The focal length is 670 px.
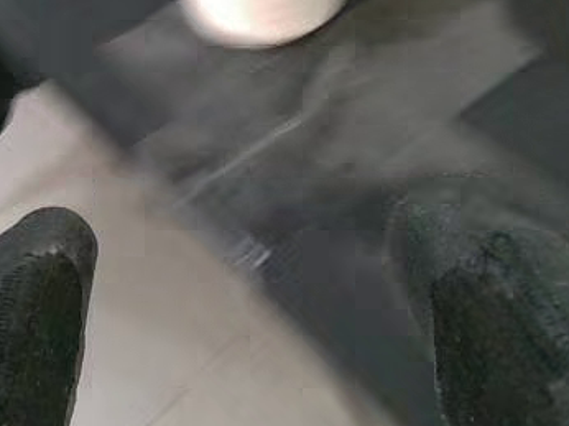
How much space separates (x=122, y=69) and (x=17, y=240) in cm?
16.3

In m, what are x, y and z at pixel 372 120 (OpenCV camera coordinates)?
(0.029, -0.030, 0.219)

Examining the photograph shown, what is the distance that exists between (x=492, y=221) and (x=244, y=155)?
139mm

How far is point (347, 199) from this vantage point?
0.670 ft

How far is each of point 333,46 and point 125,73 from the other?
76 millimetres

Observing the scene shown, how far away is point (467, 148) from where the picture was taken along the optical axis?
0.211 metres

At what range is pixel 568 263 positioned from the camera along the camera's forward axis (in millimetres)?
75

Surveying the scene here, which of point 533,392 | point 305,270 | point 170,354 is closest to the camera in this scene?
point 533,392

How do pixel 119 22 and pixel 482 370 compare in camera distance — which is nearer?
pixel 482 370

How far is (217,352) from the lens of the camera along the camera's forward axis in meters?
0.838

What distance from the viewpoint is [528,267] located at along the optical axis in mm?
75

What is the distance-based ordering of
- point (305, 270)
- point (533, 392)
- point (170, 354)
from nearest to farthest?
point (533, 392) < point (305, 270) < point (170, 354)

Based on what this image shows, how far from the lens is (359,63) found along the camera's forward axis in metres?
0.232

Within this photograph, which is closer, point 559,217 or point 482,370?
point 482,370

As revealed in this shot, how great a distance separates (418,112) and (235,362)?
664mm

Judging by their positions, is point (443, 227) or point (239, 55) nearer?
point (443, 227)

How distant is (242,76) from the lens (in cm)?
23.2

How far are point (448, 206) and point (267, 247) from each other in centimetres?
11.1

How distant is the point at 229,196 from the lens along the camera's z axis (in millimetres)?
209

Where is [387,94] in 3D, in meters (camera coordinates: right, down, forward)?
(0.034, -0.039, 0.224)

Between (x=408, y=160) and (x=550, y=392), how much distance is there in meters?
0.147

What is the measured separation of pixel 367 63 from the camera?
23.2cm

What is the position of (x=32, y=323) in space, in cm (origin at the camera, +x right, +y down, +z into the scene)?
(-2.8, 1.2, 7.1)
